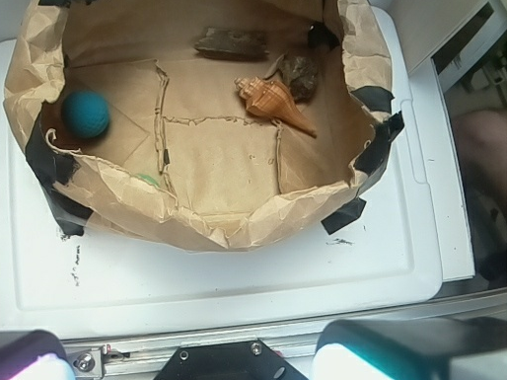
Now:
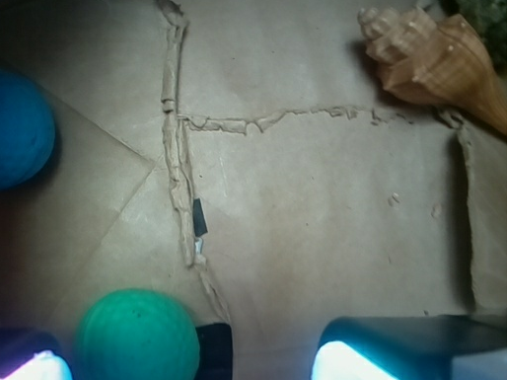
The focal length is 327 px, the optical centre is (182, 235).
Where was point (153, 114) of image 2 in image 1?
[151, 114]
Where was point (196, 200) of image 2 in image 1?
[166, 149]
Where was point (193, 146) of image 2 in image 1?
[166, 128]
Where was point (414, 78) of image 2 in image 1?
[252, 104]
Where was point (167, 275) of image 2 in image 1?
[151, 180]
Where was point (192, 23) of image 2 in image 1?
[170, 79]
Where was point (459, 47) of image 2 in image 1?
[268, 91]
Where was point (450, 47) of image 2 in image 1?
[264, 92]
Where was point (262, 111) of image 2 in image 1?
[197, 116]
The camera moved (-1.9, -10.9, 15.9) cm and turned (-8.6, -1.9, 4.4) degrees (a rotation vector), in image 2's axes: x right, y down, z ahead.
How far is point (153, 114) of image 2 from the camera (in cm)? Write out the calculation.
Same point in image 1: (151, 114)
Lens distortion: small
With the camera's turn undone = (151, 114) rotated by (8.6, 1.9, -4.4) degrees = (148, 58)
Shift in y = 58 - 114 = -56 px
Pixels from centre = 58 - 235 = -177 px
Depth = (focal length * move down - pixels from centre * move ahead) / shift = (327 * (-10.9) - (-177) * 15.9) / (-56) = (-3564.3 - (-2814.3)) / (-56) = -750 / (-56) = 13.4 cm
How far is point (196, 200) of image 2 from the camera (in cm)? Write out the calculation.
Same point in image 1: (166, 149)
Lens distortion: small
With the camera's turn undone = (166, 149) rotated by (8.6, 1.9, -4.4) degrees = (167, 95)
Shift in y = 95 - 200 = -105 px
Pixels from centre = 95 - 235 = -140 px
Depth = (focal length * move down - pixels from centre * move ahead) / shift = (327 * (-10.9) - (-140) * 15.9) / (-105) = (-3564.3 - (-2226)) / (-105) = -1338.3 / (-105) = 12.7 cm
